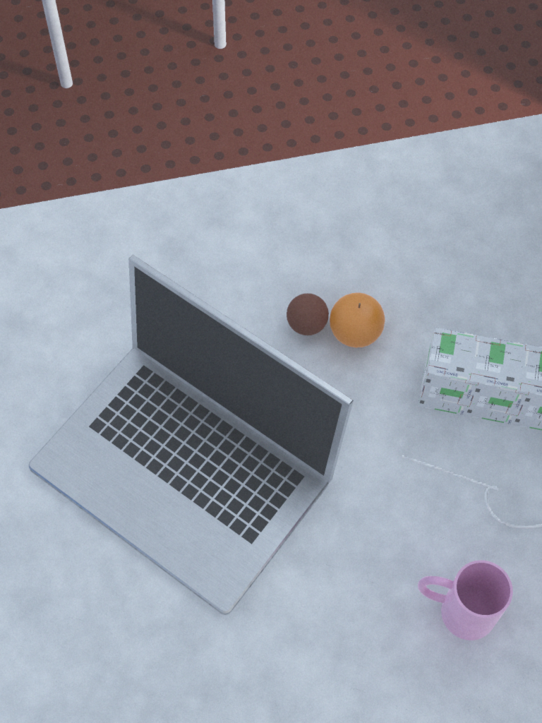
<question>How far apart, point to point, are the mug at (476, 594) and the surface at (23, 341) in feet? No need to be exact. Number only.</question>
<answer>2</answer>
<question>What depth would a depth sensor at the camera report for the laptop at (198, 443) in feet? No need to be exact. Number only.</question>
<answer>5</answer>
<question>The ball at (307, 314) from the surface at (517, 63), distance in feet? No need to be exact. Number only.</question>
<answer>5</answer>
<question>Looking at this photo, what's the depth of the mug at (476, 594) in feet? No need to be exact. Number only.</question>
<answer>5</answer>
